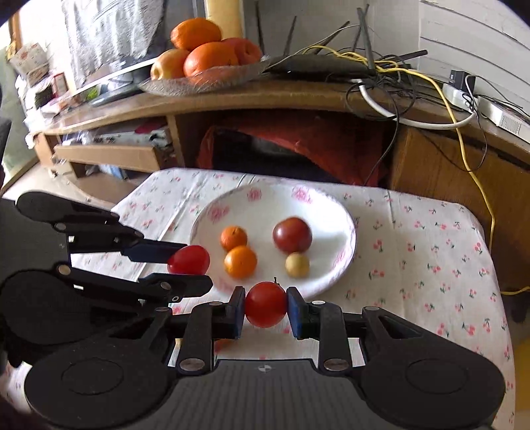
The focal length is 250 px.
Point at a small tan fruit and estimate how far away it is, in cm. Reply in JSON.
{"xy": [297, 264], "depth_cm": 23.2}
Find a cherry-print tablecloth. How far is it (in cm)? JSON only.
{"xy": [431, 251], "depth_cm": 24.9}
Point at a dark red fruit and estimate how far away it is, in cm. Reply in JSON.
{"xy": [292, 234], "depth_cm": 24.4}
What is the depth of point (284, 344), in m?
0.201
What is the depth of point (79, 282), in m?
0.086
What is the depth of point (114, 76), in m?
0.579
